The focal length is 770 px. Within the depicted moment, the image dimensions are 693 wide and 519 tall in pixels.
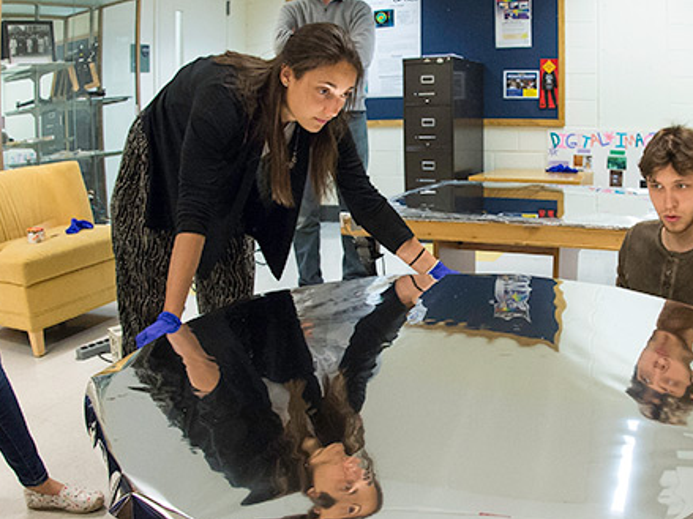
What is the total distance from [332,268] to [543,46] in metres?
2.54

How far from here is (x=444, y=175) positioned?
20.6ft

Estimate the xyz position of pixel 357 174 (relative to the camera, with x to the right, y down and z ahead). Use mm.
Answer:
(45, -255, 2354)

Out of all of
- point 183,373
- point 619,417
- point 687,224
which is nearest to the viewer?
point 619,417

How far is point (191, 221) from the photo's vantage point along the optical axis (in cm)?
202

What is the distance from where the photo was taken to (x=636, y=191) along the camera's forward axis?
4230 millimetres

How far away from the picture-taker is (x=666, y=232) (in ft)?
7.01

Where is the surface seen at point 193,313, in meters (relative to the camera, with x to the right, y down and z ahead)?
(-0.83, 0.31, 4.52)

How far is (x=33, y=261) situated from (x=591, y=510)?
3361 mm

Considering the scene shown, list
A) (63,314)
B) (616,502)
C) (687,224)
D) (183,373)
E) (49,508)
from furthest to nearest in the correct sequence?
(63,314), (49,508), (687,224), (183,373), (616,502)

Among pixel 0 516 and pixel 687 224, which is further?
pixel 0 516

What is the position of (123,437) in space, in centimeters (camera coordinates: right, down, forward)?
(-34, 28, 129)

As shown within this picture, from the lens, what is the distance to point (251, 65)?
2060 mm

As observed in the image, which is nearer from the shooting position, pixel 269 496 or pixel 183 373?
pixel 269 496

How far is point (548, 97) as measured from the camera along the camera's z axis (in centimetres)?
614

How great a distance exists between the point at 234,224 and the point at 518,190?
2490mm

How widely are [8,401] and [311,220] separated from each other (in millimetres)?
2462

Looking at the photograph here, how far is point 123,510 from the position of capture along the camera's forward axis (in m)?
1.13

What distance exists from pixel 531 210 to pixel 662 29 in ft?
10.2

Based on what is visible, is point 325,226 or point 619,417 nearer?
point 619,417

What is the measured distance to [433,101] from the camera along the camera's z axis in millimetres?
6199

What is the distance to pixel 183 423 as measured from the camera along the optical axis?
1335 millimetres

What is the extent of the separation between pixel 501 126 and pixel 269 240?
4.45 m
